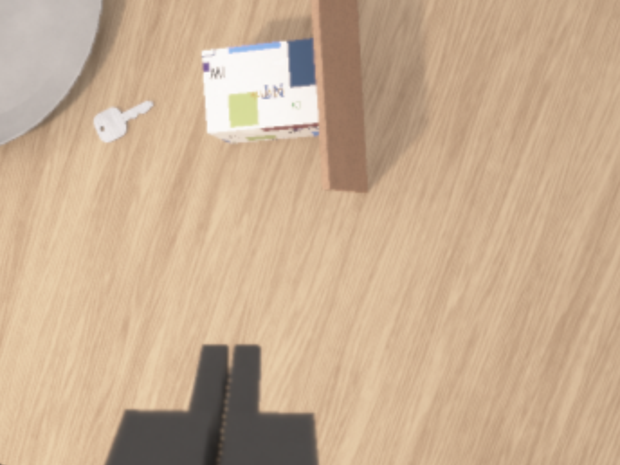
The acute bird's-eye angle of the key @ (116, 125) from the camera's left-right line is 24 degrees.
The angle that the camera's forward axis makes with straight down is 6 degrees.
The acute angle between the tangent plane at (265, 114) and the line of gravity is 90 degrees.
